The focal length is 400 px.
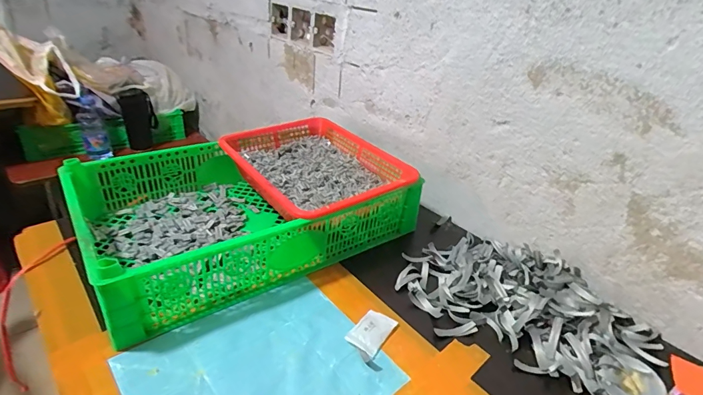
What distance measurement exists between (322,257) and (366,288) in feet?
0.26

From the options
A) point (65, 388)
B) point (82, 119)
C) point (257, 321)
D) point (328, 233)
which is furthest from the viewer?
point (82, 119)

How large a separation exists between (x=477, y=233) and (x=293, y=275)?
0.33 metres

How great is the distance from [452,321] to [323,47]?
2.202 ft

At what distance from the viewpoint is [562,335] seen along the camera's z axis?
1.590 ft

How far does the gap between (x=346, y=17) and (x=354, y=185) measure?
0.36 meters

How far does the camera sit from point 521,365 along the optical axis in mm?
467

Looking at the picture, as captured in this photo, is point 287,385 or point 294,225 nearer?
point 287,385

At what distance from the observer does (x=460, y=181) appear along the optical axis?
0.73m

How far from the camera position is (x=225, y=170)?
0.72 m

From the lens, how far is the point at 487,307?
53.4 cm

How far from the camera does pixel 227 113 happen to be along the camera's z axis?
1401 mm

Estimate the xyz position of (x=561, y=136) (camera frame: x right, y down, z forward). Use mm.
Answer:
(292, -85, 554)

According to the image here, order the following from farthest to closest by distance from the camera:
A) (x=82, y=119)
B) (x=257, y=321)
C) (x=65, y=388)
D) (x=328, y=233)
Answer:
1. (x=82, y=119)
2. (x=328, y=233)
3. (x=257, y=321)
4. (x=65, y=388)

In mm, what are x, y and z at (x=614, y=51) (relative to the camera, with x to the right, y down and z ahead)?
(318, -176, 481)

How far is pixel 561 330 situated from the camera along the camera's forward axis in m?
0.49

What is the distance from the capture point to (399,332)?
0.49 metres

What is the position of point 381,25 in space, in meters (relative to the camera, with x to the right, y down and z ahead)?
(0.055, -0.319, 0.738)

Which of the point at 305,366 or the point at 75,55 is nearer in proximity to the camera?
the point at 305,366

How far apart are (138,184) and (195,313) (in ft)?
0.88

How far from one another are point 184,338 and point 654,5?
25.45 inches

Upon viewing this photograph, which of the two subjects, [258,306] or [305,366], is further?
[258,306]

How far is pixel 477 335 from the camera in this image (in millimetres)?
498
